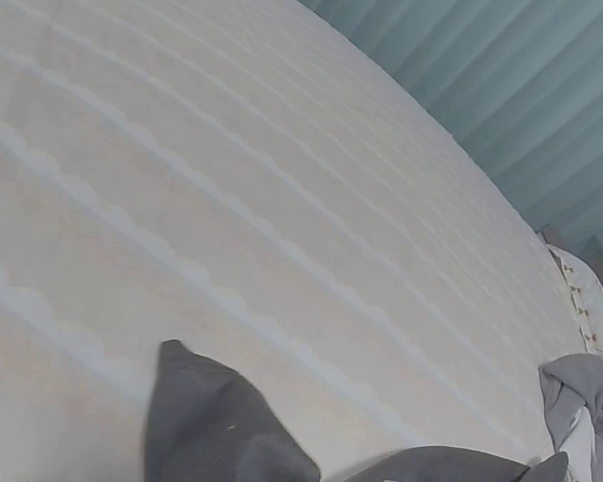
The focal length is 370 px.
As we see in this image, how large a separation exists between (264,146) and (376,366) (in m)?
0.214

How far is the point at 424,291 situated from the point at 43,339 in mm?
348

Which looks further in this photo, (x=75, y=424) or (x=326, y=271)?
(x=326, y=271)

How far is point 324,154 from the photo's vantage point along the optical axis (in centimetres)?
41.9

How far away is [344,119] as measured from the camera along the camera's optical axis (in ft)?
1.786

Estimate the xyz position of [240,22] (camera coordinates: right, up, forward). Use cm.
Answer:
(-8.0, 35.1, 56.2)

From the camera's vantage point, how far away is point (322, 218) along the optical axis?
0.335m

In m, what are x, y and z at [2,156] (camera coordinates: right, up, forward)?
(-0.164, 0.056, 0.167)

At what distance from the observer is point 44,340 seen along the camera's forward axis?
0.132 metres

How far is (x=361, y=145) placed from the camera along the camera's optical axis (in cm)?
51.8

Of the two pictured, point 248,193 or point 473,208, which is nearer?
point 248,193

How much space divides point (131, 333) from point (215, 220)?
106 mm

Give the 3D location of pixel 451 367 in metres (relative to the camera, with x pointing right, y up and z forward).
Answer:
(0.147, -0.114, 0.340)

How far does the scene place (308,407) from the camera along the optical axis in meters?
0.205

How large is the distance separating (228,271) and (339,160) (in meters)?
0.253

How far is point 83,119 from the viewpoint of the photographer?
223 mm

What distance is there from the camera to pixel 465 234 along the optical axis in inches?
24.16

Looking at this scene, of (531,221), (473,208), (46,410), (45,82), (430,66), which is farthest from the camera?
(531,221)

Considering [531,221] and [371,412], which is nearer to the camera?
[371,412]

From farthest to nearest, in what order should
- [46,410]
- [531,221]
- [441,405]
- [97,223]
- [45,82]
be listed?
1. [531,221]
2. [441,405]
3. [45,82]
4. [97,223]
5. [46,410]

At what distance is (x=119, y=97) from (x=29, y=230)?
0.149m

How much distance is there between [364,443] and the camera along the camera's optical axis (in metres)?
0.216

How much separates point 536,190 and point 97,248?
5.622ft
